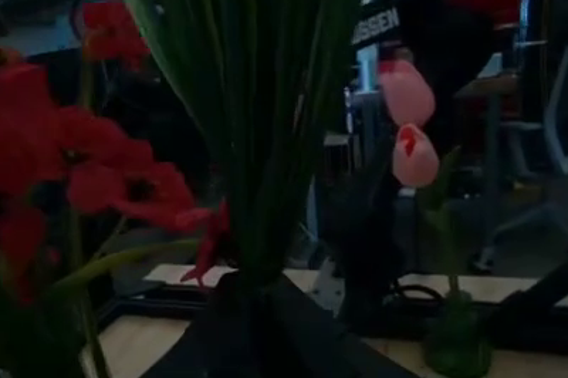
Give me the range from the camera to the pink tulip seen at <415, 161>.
30.1 cm
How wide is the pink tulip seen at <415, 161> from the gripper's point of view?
2.8 cm
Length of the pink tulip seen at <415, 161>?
4.3 cm
